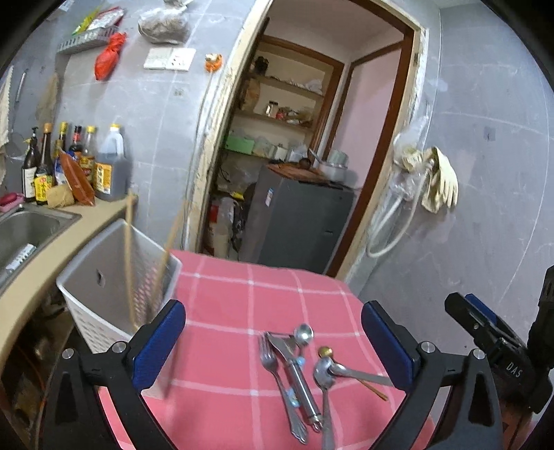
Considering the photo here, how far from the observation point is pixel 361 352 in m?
0.317

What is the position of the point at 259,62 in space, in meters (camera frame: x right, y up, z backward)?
(-0.124, 1.609, -1.409)

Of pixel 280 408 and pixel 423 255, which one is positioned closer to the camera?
pixel 280 408

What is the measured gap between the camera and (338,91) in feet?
5.060

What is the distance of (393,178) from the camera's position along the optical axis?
743 mm

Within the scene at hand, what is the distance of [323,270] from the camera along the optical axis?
55.99 inches

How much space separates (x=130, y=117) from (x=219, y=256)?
1.375 m

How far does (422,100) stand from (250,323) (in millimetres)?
1059

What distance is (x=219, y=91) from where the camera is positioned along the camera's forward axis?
54.4 centimetres

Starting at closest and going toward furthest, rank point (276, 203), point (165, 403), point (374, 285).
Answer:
point (165, 403), point (374, 285), point (276, 203)

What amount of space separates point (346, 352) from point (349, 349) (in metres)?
0.010

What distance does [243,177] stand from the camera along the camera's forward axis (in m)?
1.915

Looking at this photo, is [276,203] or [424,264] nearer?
[424,264]

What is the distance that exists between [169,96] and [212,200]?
112.0 cm

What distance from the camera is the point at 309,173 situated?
1231 millimetres

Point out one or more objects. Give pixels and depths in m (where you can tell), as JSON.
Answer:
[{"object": "fork", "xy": [273, 370], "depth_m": 0.264}, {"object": "white perforated utensil basket", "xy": [104, 287], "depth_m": 0.155}, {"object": "grey cabinet", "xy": [297, 222], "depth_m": 1.197}, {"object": "hose", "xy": [412, 216], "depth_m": 0.704}, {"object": "pink checked tablecloth", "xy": [242, 301], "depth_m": 0.361}, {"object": "steel sink", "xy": [24, 228]}]

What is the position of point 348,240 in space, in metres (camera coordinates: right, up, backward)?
(0.356, 0.004, -0.980)

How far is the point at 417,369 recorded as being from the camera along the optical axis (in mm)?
55
